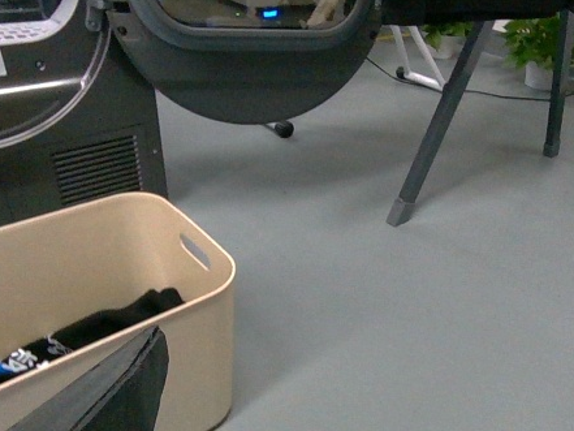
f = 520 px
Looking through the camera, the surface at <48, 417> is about 7.4 centimeters away.
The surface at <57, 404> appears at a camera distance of 7.7 centimeters.
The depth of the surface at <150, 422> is 9.4 centimeters.
